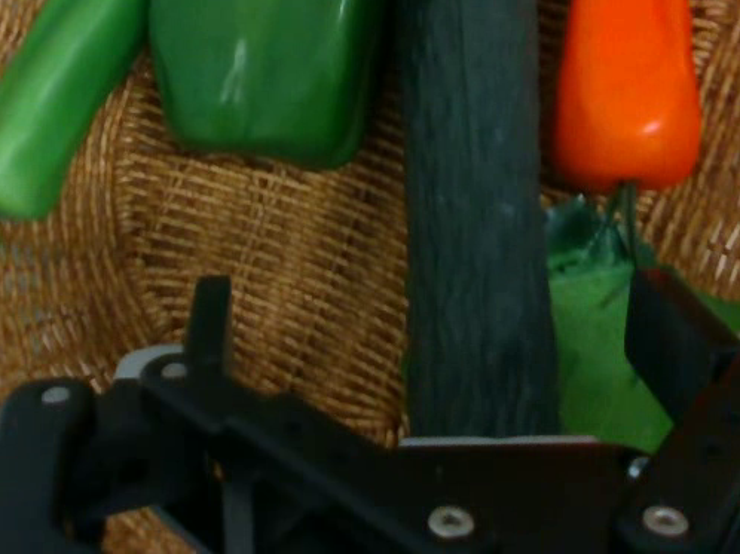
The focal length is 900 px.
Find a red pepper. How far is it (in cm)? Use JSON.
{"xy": [629, 33], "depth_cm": 24.0}
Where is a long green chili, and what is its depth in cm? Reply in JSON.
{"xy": [57, 94], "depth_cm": 26.4}
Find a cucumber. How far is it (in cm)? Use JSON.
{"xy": [473, 140], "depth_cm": 22.7}
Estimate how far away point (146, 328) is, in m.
0.303
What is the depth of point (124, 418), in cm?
13.4
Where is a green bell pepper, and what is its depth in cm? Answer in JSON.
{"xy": [263, 18], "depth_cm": 24.0}
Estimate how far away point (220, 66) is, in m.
0.243
